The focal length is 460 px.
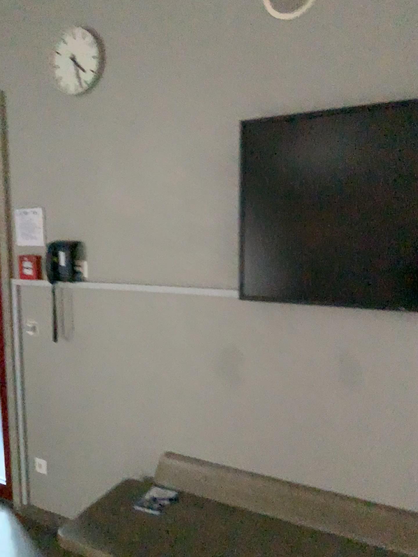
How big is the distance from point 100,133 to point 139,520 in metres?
1.80

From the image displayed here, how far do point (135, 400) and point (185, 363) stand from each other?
375mm

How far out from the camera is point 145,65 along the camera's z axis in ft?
7.07

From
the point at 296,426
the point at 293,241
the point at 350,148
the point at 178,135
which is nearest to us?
the point at 350,148

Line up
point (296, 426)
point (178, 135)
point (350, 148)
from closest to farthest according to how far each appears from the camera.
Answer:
point (350, 148) → point (296, 426) → point (178, 135)

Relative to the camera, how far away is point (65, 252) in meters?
2.38

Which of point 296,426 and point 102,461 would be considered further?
point 102,461

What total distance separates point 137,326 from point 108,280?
280mm

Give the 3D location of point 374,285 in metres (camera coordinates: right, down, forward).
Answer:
(0.60, 0.05, 1.68)

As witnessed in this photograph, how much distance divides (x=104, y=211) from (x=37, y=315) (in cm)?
77

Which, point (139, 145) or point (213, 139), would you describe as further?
point (139, 145)

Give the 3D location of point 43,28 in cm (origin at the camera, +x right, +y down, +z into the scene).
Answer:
(-86, -128, 243)

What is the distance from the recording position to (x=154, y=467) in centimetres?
231

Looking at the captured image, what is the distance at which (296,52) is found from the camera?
5.99ft

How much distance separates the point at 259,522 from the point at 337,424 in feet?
1.76

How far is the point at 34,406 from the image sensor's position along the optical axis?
2707mm

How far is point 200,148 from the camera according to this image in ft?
6.77

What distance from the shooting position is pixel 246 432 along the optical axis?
6.78ft

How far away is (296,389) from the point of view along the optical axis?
76.5 inches

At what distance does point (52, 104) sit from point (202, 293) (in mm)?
1314

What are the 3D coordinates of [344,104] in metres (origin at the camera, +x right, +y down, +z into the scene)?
(0.52, -0.64, 1.76)

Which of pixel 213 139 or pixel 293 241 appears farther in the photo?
pixel 213 139

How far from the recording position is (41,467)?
8.92 ft
